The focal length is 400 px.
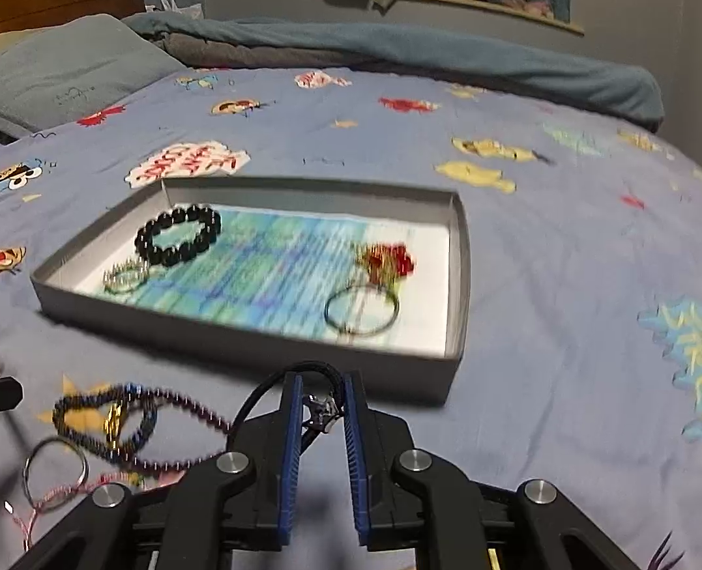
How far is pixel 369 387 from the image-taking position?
19.6 centimetres

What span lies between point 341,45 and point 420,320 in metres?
1.095

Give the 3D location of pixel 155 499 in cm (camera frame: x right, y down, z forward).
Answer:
(-4.1, 4.6, 6.9)

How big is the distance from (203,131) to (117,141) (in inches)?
5.93

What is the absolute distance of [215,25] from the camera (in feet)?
3.614

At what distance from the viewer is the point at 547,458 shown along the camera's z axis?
16.3 centimetres

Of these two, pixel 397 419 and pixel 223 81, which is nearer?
pixel 397 419

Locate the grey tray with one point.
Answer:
(253, 341)

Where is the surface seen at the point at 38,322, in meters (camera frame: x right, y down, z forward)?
(-0.230, 0.027, 0.230)

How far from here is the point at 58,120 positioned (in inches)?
24.81

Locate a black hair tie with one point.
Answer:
[318, 376]

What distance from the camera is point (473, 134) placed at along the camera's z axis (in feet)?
1.982

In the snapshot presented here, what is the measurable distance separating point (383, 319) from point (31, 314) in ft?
0.864

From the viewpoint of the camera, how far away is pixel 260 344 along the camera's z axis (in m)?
0.193

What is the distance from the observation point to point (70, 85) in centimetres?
70.2

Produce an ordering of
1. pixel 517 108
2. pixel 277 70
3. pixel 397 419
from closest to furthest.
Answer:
pixel 397 419, pixel 517 108, pixel 277 70

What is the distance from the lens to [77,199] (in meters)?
0.395

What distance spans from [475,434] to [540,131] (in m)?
0.689

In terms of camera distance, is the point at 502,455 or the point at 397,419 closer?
the point at 397,419
